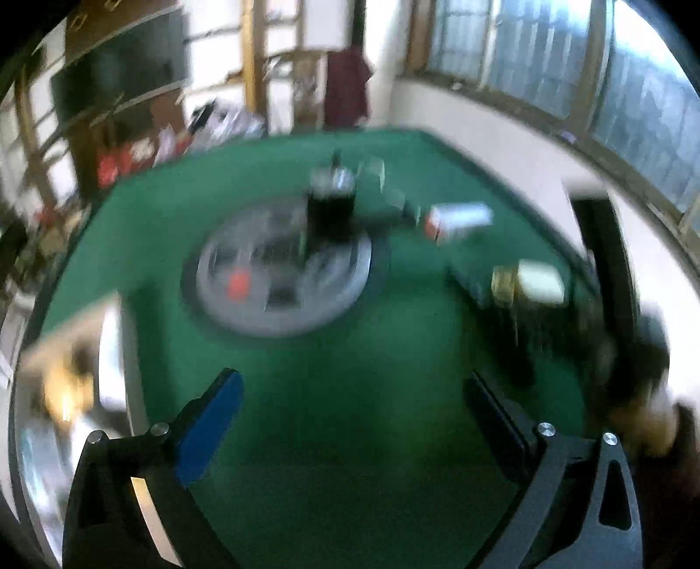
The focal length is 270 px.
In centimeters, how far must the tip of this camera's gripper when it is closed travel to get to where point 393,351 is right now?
9.3

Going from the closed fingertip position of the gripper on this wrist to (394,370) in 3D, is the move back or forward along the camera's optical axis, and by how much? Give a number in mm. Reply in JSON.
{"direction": "forward", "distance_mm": 74}

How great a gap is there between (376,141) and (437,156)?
141mm

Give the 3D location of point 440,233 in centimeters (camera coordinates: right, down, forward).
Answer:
(10.6, -7.4, 29.4)

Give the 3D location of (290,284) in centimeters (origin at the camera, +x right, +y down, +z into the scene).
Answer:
(-5.7, -1.1, 25.3)

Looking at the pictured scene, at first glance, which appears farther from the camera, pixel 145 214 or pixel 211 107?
pixel 211 107

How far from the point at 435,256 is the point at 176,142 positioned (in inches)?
75.36

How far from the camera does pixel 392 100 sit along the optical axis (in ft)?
5.151

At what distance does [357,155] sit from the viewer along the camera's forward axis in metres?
0.470

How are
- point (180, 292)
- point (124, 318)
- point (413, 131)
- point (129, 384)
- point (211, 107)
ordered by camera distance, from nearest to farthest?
1. point (129, 384)
2. point (124, 318)
3. point (180, 292)
4. point (413, 131)
5. point (211, 107)

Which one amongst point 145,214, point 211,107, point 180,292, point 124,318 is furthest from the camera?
point 211,107

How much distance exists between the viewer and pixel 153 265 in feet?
0.857

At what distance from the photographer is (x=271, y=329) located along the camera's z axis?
221 mm

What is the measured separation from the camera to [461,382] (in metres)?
0.199

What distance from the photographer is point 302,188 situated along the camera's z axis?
0.373m

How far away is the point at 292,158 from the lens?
0.450 metres

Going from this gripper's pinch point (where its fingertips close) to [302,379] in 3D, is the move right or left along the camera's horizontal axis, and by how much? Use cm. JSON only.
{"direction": "left", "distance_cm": 3.6}

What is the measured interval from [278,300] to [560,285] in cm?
31.8

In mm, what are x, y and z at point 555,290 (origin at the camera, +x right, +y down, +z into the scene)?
(234, -6, 239)

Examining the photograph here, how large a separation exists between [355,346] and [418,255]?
13.4 cm

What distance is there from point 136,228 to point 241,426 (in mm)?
353

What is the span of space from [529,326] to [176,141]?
2052 millimetres

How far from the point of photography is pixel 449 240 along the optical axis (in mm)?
312

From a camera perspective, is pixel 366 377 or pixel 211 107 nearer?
pixel 366 377

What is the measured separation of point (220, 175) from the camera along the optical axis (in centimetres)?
40.7

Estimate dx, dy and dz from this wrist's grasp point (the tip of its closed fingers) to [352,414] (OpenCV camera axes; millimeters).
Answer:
(2, 51, 50)
